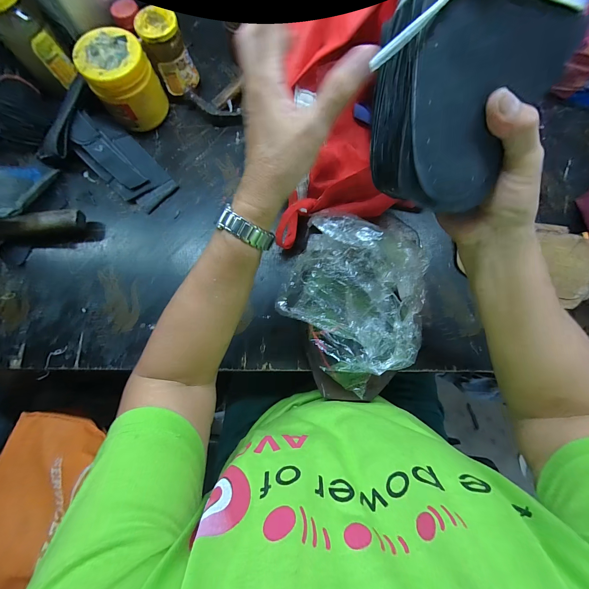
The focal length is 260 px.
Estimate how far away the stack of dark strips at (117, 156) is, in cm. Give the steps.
Edge pixels: (74, 117), (164, 201)
Physical span ≈ 20.0 cm
Span in pixels = √((164 − 74)² + (201 − 117)²) = 123 px
Depth = focal length × physical span / span in pixels = 260 × 20.0 / 123 = 42.3 cm
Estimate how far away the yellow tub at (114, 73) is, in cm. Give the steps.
Edge pixels: (90, 30), (160, 125)
Physical span ≈ 18.7 cm
Span in pixels = √((160 − 90)² + (125 − 30)²) = 118 px
Depth = focal length × physical span / span in pixels = 260 × 18.7 / 118 = 41.2 cm
